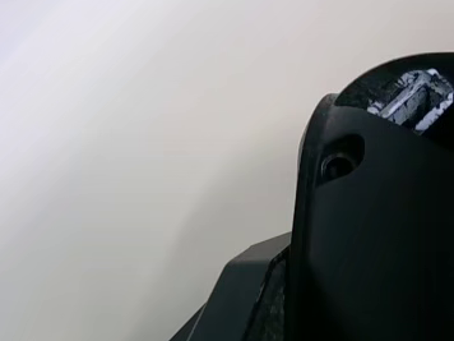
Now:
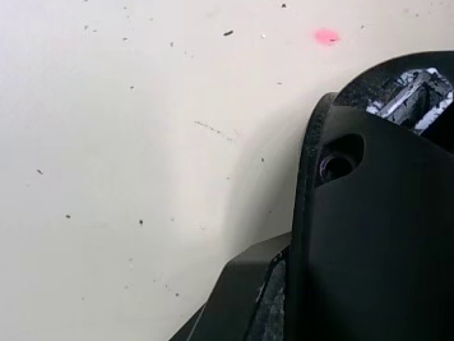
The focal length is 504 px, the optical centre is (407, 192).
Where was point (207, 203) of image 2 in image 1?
out of view
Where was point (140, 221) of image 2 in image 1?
out of view
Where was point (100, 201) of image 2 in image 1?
out of view
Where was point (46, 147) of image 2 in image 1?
hidden
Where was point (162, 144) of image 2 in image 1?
out of view
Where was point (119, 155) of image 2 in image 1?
out of view
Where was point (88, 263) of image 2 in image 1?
out of view
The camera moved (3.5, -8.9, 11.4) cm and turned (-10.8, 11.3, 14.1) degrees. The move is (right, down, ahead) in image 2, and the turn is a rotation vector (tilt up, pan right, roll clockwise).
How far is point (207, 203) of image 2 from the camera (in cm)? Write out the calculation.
Same point in image 1: out of view, so can't triangulate
Depth: about 10.9 cm
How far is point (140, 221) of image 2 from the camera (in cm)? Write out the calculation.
Same point in image 1: out of view, so can't triangulate
Depth: about 10.7 cm
